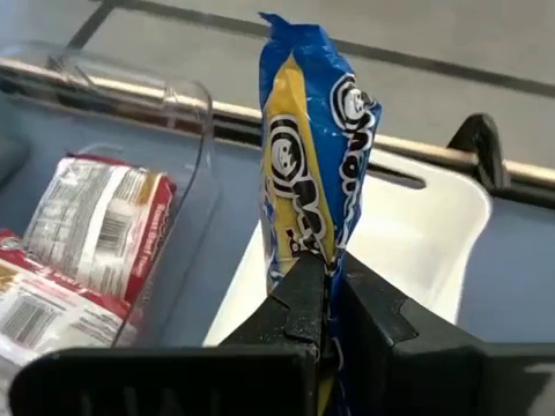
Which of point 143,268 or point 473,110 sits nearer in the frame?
point 143,268

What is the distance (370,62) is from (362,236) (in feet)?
4.709

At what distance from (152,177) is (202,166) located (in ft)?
0.194

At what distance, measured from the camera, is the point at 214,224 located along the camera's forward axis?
1.087ft

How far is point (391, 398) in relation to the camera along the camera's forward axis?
6.0 centimetres

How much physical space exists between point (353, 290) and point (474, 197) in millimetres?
204

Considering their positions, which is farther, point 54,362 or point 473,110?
point 473,110

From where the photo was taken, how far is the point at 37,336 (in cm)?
23.0

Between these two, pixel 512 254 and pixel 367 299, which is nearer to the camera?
pixel 367 299

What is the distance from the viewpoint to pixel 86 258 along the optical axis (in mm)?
279

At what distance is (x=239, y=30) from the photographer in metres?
1.626

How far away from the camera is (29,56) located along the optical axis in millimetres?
392

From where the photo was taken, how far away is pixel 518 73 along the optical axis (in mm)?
1485

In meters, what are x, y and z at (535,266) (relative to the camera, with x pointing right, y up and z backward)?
(0.214, -0.048, -0.300)

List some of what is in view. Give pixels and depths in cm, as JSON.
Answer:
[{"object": "white plastic bin", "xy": [428, 243], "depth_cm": 26.6}, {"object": "glossy yellow-and-blue ramen packet", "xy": [306, 162], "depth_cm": 9.8}]

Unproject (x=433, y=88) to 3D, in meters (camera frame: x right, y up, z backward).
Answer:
(0.620, 0.477, -1.469)

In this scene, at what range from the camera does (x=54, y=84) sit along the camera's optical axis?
389 millimetres

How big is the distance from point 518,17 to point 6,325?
208.2 centimetres
